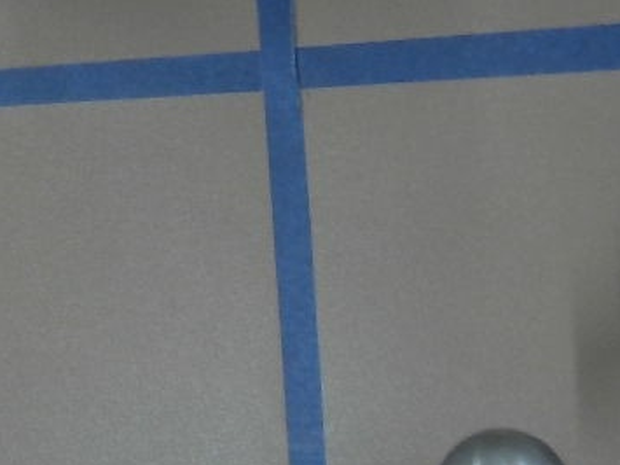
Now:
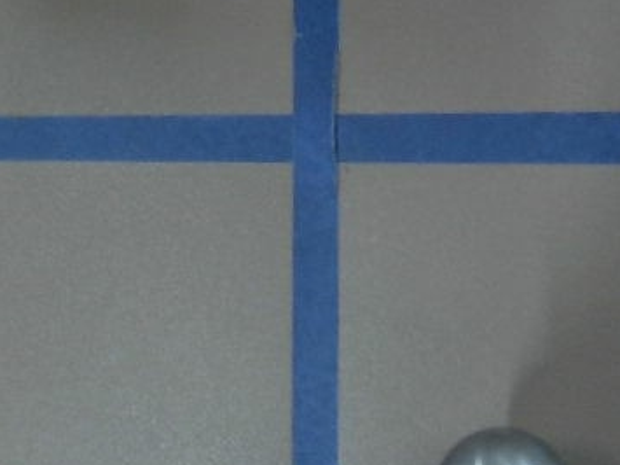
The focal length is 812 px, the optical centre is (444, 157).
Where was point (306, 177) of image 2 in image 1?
[275, 103]
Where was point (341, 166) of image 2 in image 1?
[303, 92]
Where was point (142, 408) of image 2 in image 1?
[156, 304]
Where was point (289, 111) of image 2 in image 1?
[256, 47]
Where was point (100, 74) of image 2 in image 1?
[98, 26]
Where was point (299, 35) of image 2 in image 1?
out of view
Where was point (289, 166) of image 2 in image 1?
[260, 95]
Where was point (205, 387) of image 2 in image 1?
[205, 283]
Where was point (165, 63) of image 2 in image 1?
[150, 13]
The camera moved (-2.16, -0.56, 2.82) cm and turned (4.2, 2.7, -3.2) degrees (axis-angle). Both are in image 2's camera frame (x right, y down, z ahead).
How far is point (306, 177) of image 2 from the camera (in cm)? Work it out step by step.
Same point in image 1: (275, 103)
Lens distortion: small
Corrected for the turn = (275, 103) rotated by (-4.2, -2.7, 3.2) degrees = (237, 152)
Parallax in x = 237 − 306 = -69 px
Pixels from centre = 237 − 444 = -207 px
Depth = (focal length × move right − pixels from centre × move ahead) / parallax = (812 × (-2.16) − (-207) × 2.82) / (-69) = (-1753.92 − (-583.74)) / (-69) = -1170.18 / (-69) = 17.0 cm
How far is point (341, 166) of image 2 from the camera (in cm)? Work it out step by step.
Same point in image 1: (303, 92)
Lens distortion: small
Corrected for the turn = (303, 92) rotated by (-4.2, -2.7, 3.2) degrees = (266, 142)
Parallax in x = 266 − 341 = -75 px
Pixels from centre = 266 − 444 = -178 px
Depth = (focal length × move right − pixels from centre × move ahead) / parallax = (812 × (-2.16) − (-178) × 2.82) / (-75) = (-1753.92 − (-501.96)) / (-75) = -1251.96 / (-75) = 16.7 cm
